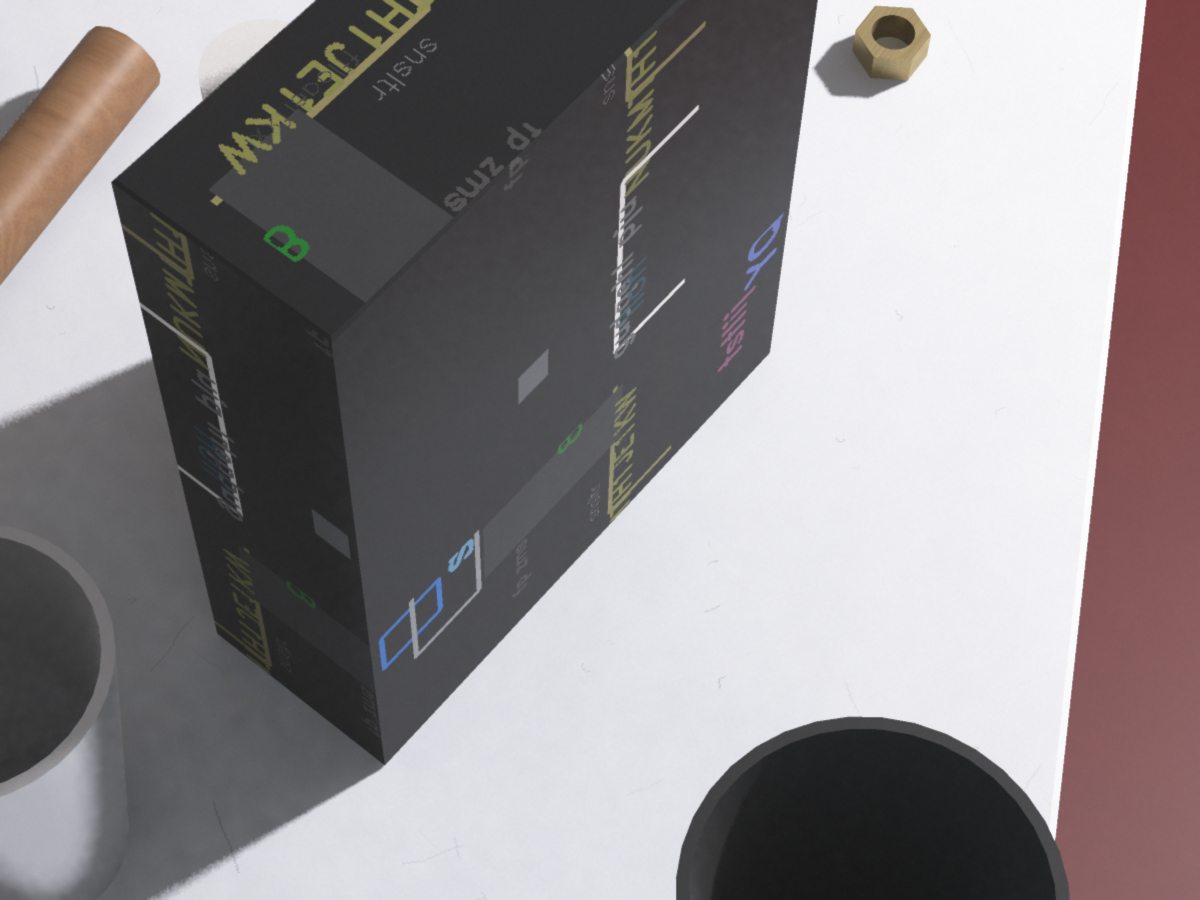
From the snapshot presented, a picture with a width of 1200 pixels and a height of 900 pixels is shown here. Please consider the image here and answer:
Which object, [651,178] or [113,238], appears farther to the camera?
[113,238]

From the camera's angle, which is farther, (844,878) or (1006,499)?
(1006,499)

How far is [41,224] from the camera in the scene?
29.70 inches

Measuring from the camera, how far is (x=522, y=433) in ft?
2.065

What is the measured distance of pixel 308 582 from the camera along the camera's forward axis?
2.055 ft

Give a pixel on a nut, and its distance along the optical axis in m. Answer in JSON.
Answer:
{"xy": [897, 28], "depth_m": 0.806}

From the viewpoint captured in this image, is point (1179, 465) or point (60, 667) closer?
point (60, 667)

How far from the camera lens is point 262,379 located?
554 millimetres

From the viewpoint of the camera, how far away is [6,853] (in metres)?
0.609

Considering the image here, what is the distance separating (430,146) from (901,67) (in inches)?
11.43

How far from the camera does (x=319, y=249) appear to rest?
1.723ft

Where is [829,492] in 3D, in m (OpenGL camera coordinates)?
(0.062, -0.011, -0.732)

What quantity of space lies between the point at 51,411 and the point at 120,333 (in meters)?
0.030

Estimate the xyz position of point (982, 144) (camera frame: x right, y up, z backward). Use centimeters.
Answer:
(11.1, 8.9, -79.1)

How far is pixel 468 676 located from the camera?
0.703 meters

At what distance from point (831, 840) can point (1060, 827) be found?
40.63 inches

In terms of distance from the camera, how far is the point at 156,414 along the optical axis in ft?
2.429

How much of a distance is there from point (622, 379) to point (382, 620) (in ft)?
0.288
